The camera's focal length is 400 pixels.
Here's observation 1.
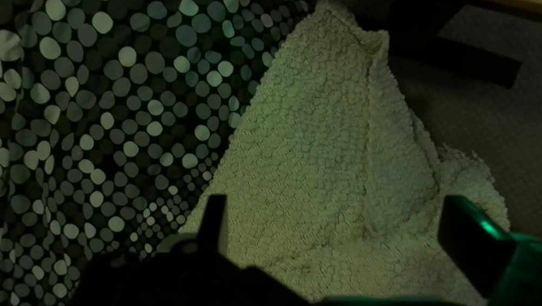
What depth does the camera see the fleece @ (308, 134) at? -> Approximately 57 cm.
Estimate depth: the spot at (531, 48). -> Approximately 109 cm.
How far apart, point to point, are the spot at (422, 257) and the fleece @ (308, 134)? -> Approximately 22 cm.
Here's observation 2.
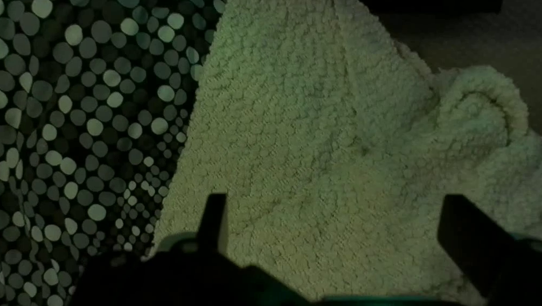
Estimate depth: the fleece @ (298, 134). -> Approximately 49 cm.
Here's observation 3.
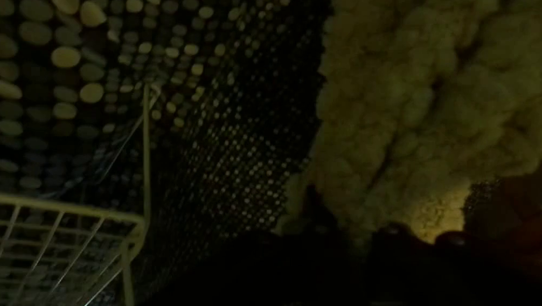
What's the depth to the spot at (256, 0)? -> Approximately 32 cm.
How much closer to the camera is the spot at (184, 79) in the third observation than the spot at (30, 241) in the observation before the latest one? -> 18 cm.
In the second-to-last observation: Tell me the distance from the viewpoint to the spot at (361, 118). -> Approximately 50 cm.
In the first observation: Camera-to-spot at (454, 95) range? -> Approximately 116 cm.
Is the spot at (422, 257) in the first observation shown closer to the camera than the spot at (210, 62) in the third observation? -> No.
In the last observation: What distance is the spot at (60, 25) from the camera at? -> Approximately 30 cm.
